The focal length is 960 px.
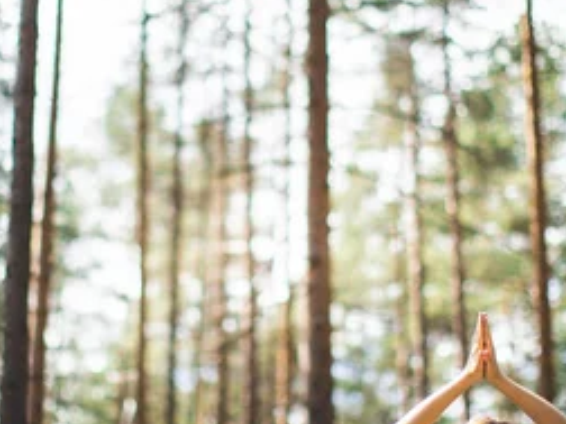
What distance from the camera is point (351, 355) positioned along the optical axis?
3393 cm

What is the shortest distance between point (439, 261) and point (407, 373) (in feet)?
12.3

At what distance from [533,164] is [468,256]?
40.0 feet

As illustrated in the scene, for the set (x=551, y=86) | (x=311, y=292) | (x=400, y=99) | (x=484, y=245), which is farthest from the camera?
(x=484, y=245)

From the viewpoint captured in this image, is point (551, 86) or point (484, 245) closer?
point (551, 86)

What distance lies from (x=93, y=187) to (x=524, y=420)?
1391cm

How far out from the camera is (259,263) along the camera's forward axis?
69.7 ft

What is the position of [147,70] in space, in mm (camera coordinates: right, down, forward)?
(-2786, -2897, 19532)

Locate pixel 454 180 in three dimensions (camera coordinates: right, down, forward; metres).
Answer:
(3.40, -0.62, 19.11)

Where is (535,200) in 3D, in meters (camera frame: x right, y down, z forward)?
(3.56, -0.16, 13.63)

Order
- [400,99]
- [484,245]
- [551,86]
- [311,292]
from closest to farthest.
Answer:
[311,292] < [551,86] < [400,99] < [484,245]

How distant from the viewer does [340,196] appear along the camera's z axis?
24.8 meters

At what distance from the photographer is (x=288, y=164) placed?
639 inches

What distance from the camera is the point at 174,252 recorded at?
19.7m

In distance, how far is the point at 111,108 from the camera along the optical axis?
26039 millimetres

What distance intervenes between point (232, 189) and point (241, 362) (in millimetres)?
11262

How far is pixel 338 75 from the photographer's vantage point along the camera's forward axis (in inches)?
673

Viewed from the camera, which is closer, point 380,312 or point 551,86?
point 551,86

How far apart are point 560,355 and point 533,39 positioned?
13.4m

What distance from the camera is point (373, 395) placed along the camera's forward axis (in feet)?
112

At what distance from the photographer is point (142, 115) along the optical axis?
62.2ft

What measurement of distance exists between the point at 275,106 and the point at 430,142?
618 cm

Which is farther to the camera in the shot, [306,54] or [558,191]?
[558,191]
